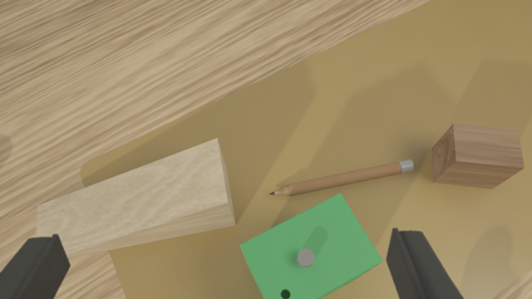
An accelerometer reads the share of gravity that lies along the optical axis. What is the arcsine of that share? around 65°
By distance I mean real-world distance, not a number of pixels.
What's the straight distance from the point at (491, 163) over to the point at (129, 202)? around 10 inches
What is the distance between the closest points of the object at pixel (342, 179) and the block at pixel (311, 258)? around 1 inch
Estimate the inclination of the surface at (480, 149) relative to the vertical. around 90°
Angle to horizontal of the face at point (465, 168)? around 90°
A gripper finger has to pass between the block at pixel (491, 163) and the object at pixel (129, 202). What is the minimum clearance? around 6 inches
